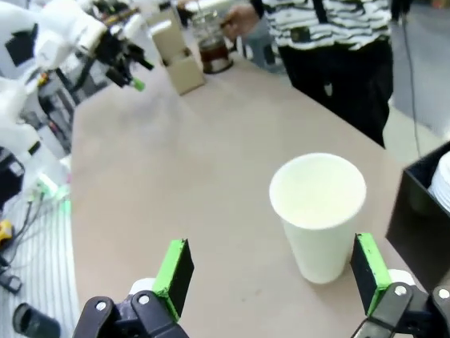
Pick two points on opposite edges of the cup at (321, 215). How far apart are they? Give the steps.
Physical size ≈ 8.1 cm
Endpoints: (284, 232), (365, 197)
Size in pixels = √((365 − 284)² + (232 − 197)²) = 88 px
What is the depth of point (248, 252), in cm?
41.7
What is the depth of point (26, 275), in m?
0.628
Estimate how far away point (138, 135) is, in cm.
70.5
